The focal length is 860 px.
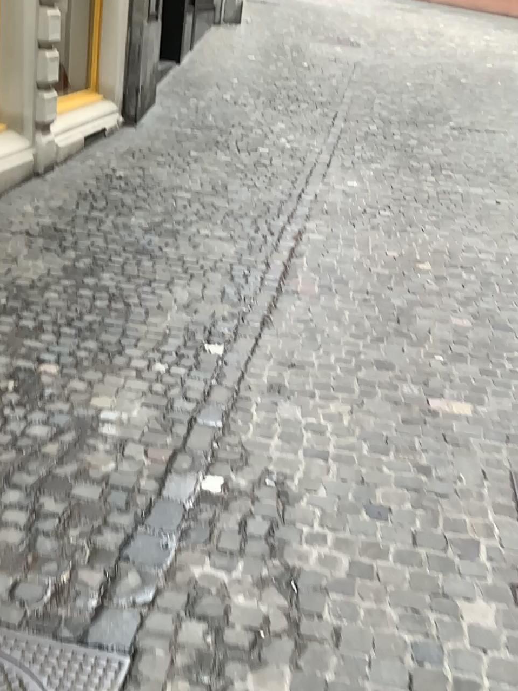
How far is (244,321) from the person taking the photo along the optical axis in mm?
4349

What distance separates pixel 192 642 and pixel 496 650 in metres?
0.82

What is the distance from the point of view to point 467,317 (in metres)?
4.60

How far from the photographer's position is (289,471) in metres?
3.07

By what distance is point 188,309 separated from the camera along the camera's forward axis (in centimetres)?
439

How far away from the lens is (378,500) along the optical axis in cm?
296

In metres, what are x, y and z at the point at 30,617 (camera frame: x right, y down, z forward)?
(-0.60, 0.72, 2.26)

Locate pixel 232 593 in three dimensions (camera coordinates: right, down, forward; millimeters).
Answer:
(-74, 699, 2433)

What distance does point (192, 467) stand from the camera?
9.98 feet

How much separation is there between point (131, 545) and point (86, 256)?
253cm

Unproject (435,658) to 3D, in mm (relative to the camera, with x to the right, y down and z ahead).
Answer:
(464, 823, 2286)

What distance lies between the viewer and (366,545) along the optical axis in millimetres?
2709

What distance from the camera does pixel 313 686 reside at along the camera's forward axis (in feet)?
7.01

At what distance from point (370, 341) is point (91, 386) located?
1419 millimetres

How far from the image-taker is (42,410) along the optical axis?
3.29 metres
